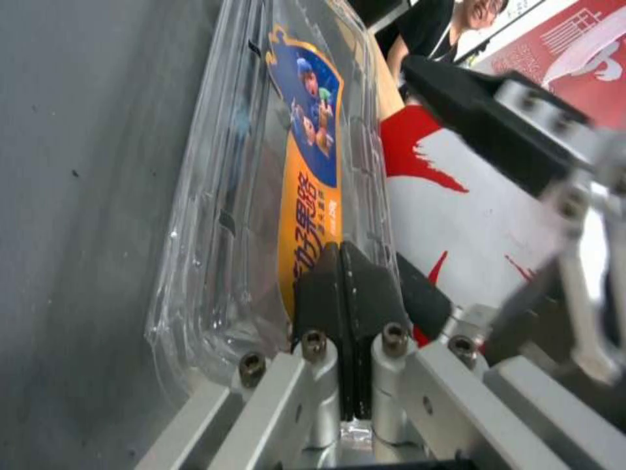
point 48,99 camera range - 8.9 cm.
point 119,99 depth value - 10.9 cm.
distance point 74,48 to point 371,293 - 11.4 cm.
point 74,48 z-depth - 10.0 cm.
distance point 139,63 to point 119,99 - 1.9 cm.
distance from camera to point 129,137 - 10.8 cm.
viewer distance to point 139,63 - 12.0 cm.
